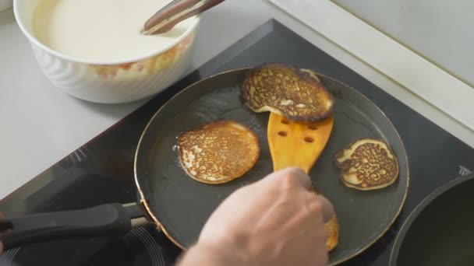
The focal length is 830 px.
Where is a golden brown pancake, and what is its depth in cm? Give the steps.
Pixel: (287, 92)
Edges: (243, 81), (333, 105)
Span in pixels = √((333 - 243)² + (105 - 81)²) = 93 px
Physical span ≈ 9.0 cm
Distance from the camera = focal length × physical span / span in pixels = 830 × 9.0 / 93 = 80.3 cm
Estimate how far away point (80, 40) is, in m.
0.79
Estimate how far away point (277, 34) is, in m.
0.89
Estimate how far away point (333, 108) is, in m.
0.79
